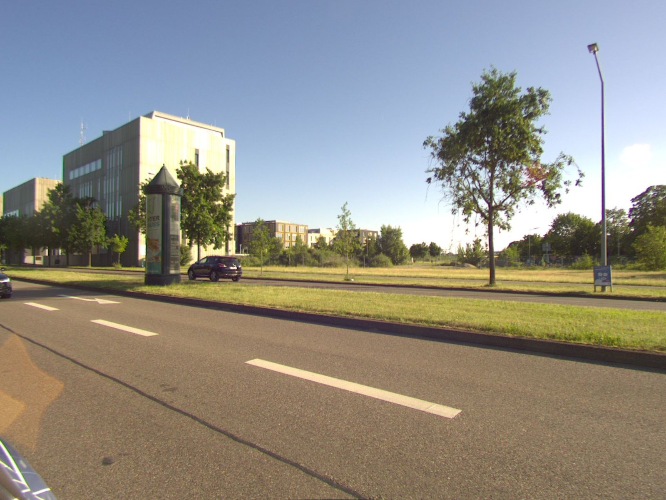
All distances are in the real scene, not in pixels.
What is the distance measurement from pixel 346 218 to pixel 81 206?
5969 centimetres

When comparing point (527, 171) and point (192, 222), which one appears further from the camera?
point (192, 222)

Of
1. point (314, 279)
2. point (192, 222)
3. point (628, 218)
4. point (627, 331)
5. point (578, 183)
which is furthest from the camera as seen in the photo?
point (628, 218)

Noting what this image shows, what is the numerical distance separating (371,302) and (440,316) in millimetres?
2913

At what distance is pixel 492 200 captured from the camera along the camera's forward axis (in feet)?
71.6

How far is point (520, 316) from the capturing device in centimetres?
827

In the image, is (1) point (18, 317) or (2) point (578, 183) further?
(2) point (578, 183)

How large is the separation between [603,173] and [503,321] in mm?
15352

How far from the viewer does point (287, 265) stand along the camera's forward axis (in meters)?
72.5

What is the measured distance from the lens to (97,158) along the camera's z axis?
259 feet

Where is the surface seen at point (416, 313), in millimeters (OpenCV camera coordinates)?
(1796, 1319, 8864)

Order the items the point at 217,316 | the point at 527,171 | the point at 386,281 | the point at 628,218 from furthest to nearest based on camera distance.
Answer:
1. the point at 628,218
2. the point at 386,281
3. the point at 527,171
4. the point at 217,316

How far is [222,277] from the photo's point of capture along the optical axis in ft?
86.4

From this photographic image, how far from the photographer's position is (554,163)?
21.8 meters

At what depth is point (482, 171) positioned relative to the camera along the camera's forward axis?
2386 cm

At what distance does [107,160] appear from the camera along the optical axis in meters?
75.8

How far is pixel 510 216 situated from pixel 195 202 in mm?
28131

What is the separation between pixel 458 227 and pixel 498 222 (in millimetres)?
2300

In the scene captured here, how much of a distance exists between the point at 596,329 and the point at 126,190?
74.9 m

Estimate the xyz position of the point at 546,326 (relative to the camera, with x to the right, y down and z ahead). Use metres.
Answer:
(3.70, 1.28, 7.17)

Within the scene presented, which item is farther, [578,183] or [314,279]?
[314,279]

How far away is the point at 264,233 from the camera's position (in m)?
34.7

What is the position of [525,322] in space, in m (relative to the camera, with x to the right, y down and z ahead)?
(3.44, 1.27, 7.42)
